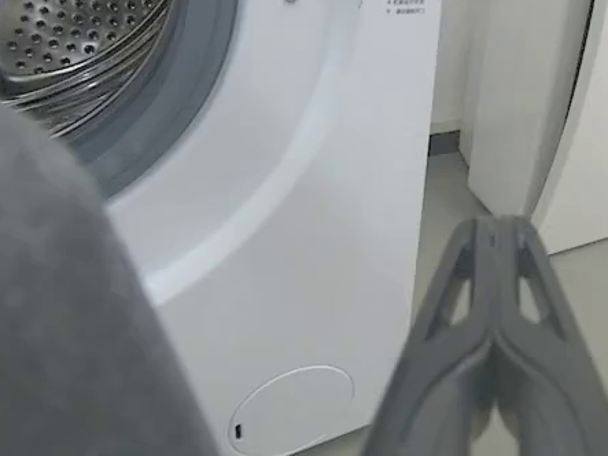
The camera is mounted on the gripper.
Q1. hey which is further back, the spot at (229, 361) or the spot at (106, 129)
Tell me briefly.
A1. I think the spot at (229, 361).

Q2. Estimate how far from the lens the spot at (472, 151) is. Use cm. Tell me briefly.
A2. Close to 102.3cm.

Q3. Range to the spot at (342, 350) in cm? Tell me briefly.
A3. Around 61.2cm.

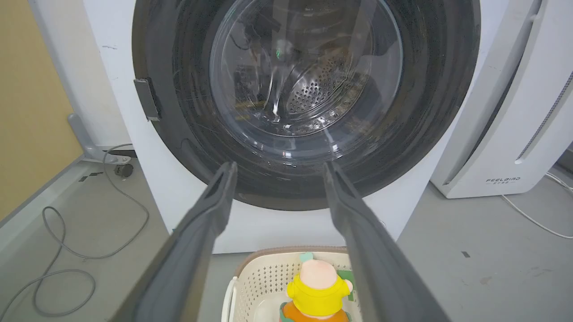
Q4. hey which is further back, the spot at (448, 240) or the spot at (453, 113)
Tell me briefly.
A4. I think the spot at (448, 240).

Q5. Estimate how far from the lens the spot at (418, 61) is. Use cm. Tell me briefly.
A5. Close to 31.4cm.

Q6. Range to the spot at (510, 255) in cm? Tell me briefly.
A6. Around 61.0cm.

